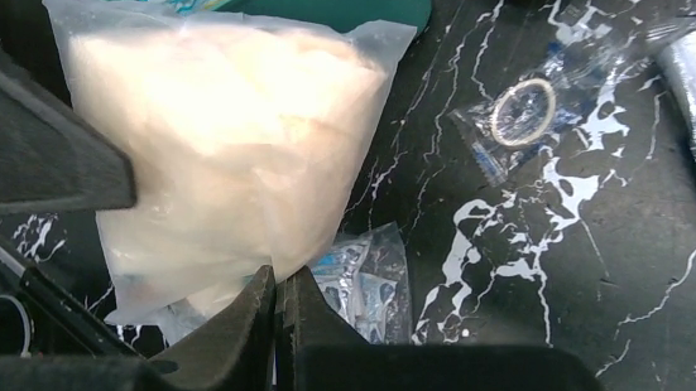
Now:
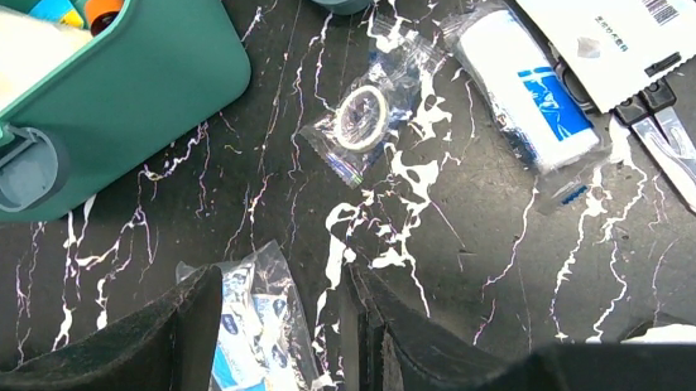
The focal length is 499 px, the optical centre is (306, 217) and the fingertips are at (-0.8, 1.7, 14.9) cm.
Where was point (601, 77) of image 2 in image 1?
out of view
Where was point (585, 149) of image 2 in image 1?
out of view
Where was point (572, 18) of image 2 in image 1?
out of view
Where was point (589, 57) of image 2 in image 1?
out of view
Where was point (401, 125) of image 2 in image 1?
[565, 129]
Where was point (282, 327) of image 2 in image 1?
[385, 312]
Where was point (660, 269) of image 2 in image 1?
out of view
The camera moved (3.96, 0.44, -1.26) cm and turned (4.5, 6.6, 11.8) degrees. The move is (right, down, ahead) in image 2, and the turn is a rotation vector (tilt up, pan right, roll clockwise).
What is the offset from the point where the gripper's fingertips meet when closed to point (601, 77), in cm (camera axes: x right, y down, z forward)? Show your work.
In image 1: out of view, so can't triangulate
Depth ≈ 24.3 cm
Right of the camera ≈ 14.6 cm
Down from the camera ≈ -6.9 cm
From the fingertips = (right, down, depth) − fingertips = (14.6, -6.9, 24.3) − (-0.8, 1.7, 14.9) = (15.4, -8.6, 9.4) cm
Between the fingers? no
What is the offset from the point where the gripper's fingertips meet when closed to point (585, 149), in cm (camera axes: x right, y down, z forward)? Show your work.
In image 1: out of view, so can't triangulate
Depth ≈ 23.0 cm
Right of the camera ≈ 13.0 cm
Down from the camera ≈ -3.2 cm
From the fingertips = (right, down, depth) − fingertips = (13.0, -3.2, 23.0) − (-0.8, 1.7, 14.9) = (13.8, -4.9, 8.1) cm
Between the fingers? no
